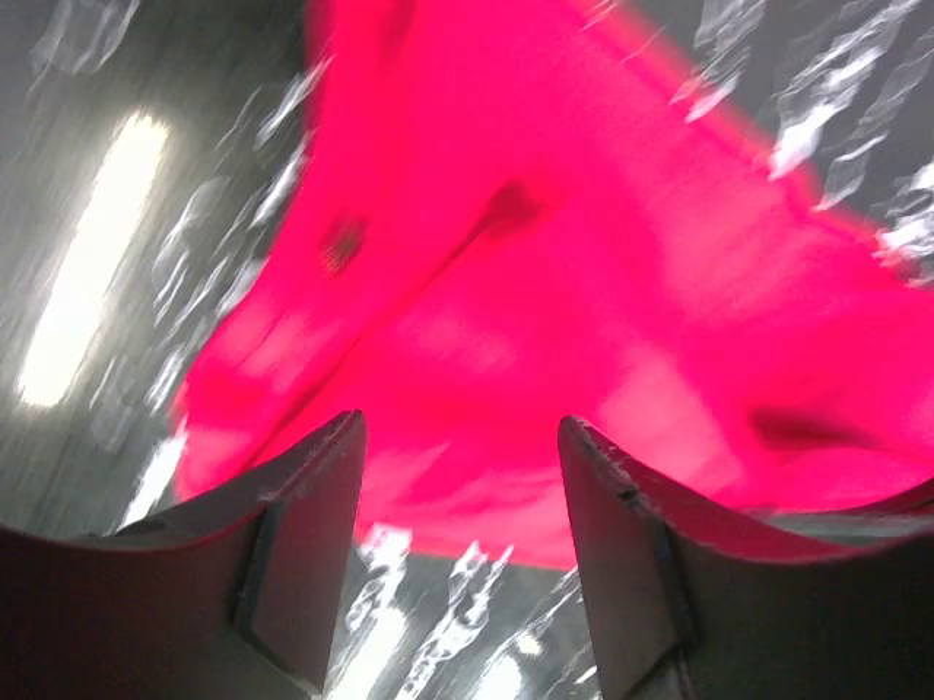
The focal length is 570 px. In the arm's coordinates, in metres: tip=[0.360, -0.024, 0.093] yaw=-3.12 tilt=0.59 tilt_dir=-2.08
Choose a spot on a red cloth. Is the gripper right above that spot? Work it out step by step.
Red cloth: at (585, 254)
Spot straight below the gripper: (396, 331)
Gap right in the image ≈ 0.079 m
Gap up in the image ≈ 0.028 m
Image right, in the arm's axes = (cos(yaw), sin(yaw)) = (cos(-3.12), sin(-3.12)) = (-1.000, -0.022)
Image up, in the arm's axes = (-sin(yaw), cos(yaw)) = (0.022, -1.000)
Move = gap right × image right + gap up × image up = 0.079 × (-1.000, -0.022) + 0.028 × (0.022, -1.000) = (-0.078, -0.030) m
Target = tip + move = (0.360, -0.024) + (-0.078, -0.030) = (0.282, -0.054) m
Distance to move = √((-0.078)² + (-0.030)²) = 0.084 m
Lined up (within 0.02 m)? 0.084 ≥ 0.02, so no
